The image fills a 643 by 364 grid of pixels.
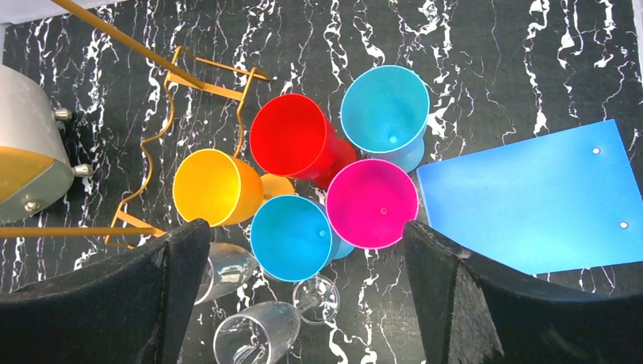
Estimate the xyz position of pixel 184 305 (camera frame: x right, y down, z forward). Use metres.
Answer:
(-0.048, 0.044, 0.121)

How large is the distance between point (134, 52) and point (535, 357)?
0.74 metres

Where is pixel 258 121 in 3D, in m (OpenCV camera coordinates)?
(-0.065, -0.063, 0.358)

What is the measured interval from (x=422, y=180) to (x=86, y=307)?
43.1 centimetres

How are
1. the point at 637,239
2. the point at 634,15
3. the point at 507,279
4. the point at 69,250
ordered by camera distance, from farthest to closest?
1. the point at 69,250
2. the point at 634,15
3. the point at 637,239
4. the point at 507,279

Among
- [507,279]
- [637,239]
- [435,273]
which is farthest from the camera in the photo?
[637,239]

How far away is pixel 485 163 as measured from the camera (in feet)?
1.43

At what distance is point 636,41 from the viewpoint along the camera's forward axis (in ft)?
1.36

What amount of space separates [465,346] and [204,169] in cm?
35.9

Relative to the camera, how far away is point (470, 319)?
84 millimetres

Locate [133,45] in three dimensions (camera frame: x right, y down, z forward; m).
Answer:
(-0.218, -0.159, 0.399)

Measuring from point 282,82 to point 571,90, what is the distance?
39.2 centimetres

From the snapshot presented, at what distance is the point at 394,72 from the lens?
0.33m

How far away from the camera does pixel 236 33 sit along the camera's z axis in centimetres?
57.4

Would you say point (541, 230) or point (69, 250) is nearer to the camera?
point (541, 230)

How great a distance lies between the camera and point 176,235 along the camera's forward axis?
119 mm

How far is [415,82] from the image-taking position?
0.32m

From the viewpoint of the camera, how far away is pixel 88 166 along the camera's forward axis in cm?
60.8

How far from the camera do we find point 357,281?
46.8 centimetres

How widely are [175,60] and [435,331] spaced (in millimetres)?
579

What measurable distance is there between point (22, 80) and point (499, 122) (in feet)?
2.37

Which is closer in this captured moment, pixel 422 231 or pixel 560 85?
pixel 422 231
